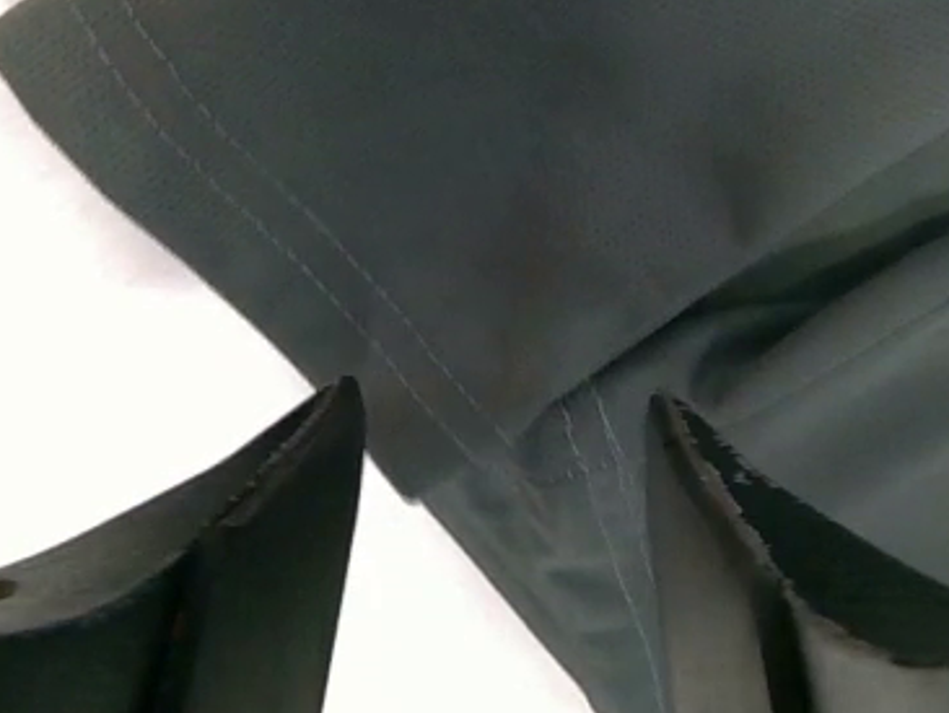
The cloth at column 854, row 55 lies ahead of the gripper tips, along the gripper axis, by 5.2 centimeters.
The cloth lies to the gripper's right.
